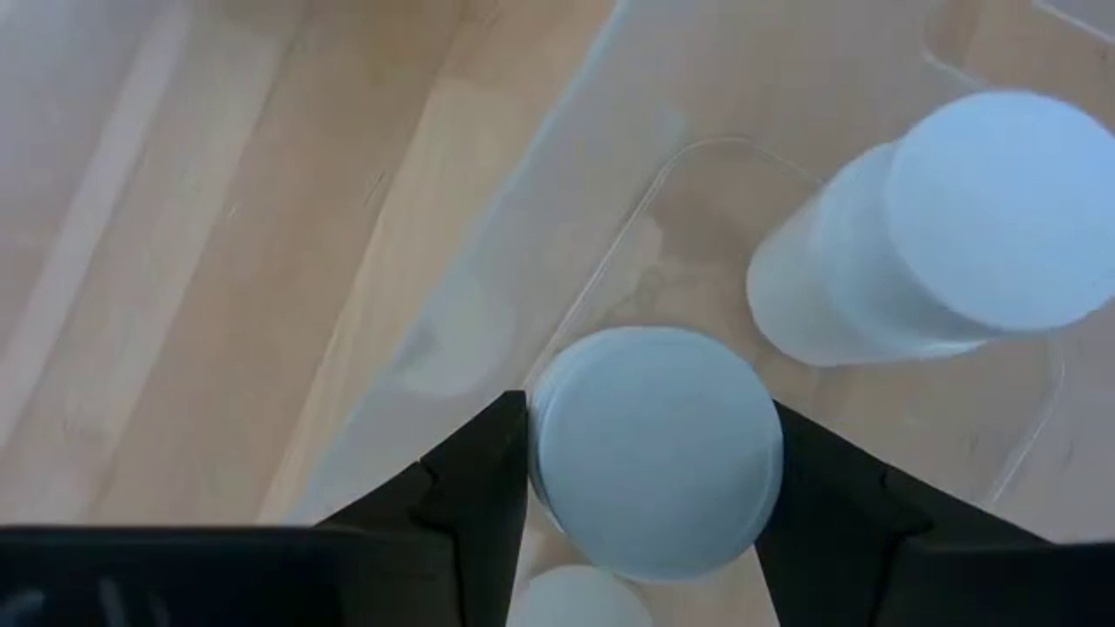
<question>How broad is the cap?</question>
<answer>37 millimetres</answer>
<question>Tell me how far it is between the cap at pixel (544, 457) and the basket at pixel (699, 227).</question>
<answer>97 millimetres</answer>
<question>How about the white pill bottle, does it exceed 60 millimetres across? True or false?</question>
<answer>false</answer>
